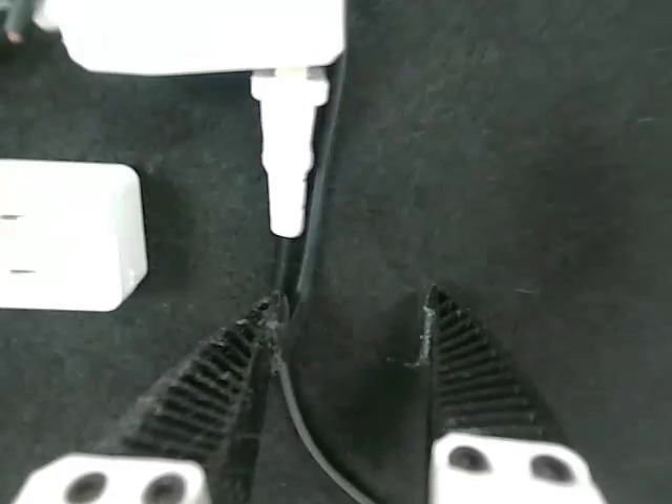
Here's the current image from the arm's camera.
**What is the distance between the camera and the surface at (614, 336)? Measure in mm. Leave out the unit.**
148

**Can you tell me whether the surface at (24, 74) or the surface at (608, 398) is closer to the camera?**
surface at (24, 74)

**Say the depth of the surface at (504, 340). Measure in mm. Leave out the unit.**
144

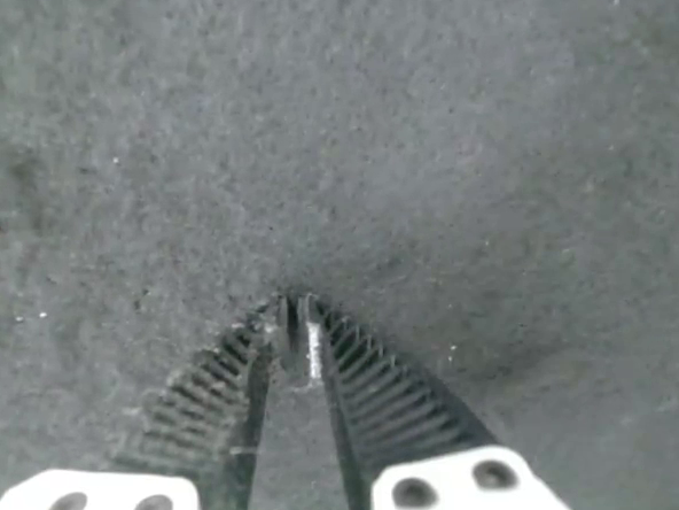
**What is the distance between the camera and the surface at (334, 159)? Measure in mm. Leave out the unit.**
110

**Can you tell me whether the surface at (402, 346) or the surface at (318, 89) is closer to the camera?**
surface at (318, 89)

**Say the depth of the surface at (467, 168). Measure in mm. Leave out the unit.**
113

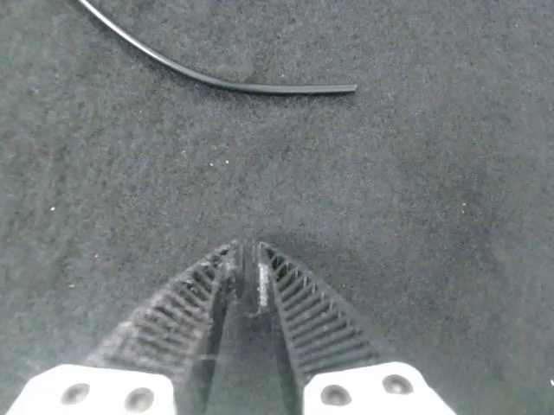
**What is the distance between the camera and the surface at (487, 261)? Measure in mm. Leave out the unit.**
160

**Can you tell me whether the surface at (344, 343) or the surface at (240, 336) is closer to the camera?**
surface at (344, 343)

**Say the depth of the surface at (302, 249). Measure in mm. Leave out the unit.**
145

